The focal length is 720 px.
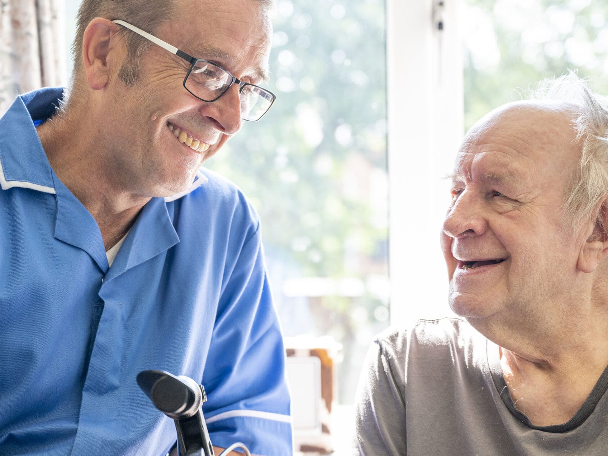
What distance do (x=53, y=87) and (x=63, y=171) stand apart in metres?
0.25

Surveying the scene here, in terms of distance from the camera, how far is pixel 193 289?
1.34 m

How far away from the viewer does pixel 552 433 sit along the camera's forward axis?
3.93 ft

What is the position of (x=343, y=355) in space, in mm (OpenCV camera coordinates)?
(145, 464, 2607)

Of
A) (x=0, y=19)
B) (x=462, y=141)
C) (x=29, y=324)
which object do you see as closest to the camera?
(x=29, y=324)

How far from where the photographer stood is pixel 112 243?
1344 mm

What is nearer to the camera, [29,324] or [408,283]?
[29,324]

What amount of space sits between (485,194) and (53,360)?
79 cm

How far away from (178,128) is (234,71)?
14cm

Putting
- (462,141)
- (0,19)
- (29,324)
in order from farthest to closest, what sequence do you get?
(0,19)
(462,141)
(29,324)

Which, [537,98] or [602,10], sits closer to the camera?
[537,98]

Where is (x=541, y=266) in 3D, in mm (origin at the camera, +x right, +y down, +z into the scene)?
(406, 67, 1225)

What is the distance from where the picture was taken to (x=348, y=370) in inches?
102

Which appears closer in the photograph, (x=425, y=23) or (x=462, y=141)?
(x=462, y=141)

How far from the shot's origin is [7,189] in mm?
1196

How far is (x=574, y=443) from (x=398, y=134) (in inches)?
59.5

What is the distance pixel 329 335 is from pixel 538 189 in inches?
57.7

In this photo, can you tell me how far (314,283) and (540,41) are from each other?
117 cm

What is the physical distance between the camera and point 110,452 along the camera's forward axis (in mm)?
1209

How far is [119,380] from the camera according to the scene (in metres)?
1.24

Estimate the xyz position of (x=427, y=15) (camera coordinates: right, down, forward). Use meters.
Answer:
(0.43, -0.74, 2.52)

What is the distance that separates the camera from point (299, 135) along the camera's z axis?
8.45 feet

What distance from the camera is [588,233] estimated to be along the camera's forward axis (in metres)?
1.26
